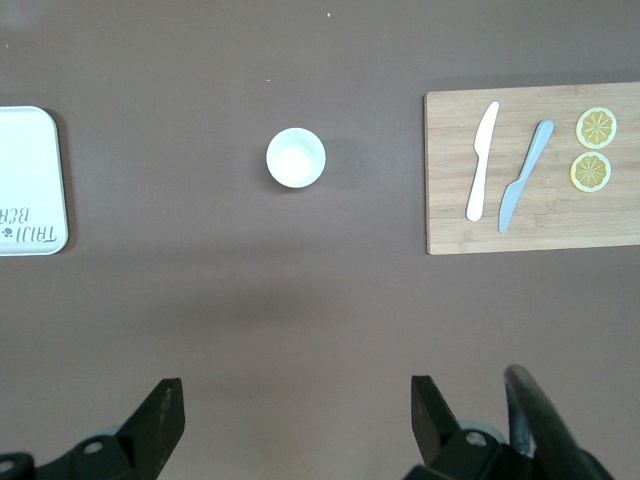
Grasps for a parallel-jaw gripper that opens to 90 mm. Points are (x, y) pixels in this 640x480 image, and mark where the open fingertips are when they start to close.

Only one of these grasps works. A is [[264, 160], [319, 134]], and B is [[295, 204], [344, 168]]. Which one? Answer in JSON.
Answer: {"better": "A", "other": "slips"}

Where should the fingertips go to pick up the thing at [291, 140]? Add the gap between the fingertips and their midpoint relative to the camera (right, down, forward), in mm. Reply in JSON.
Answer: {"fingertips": [[279, 186], [325, 145]], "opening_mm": 90, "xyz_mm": [-30, -112, 572]}

